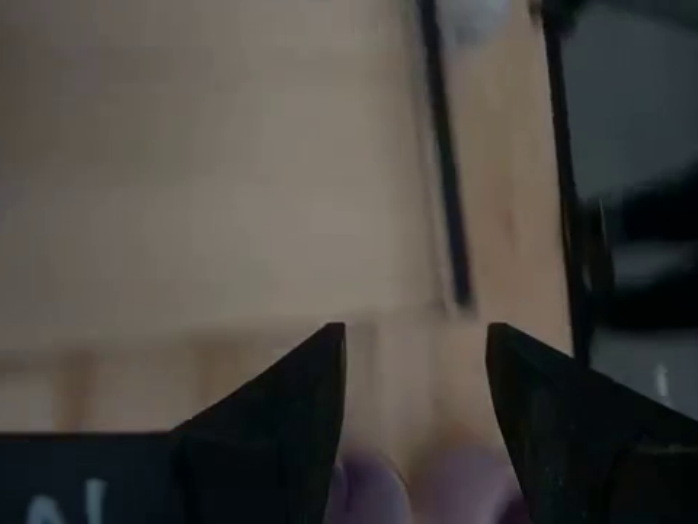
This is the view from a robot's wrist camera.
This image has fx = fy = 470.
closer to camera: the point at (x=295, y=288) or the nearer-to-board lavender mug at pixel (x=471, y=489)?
The point at (x=295, y=288) sits closer.

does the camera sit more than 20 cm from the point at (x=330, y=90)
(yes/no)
Yes.

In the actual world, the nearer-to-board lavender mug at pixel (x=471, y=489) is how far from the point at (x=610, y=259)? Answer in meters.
The distance is about 0.263 m.

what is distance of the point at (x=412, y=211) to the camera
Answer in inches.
10.0 in from the camera.

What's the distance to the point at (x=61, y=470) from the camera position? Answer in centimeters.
Around 3.6 cm.

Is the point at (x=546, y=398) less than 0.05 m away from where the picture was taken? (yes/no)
No.

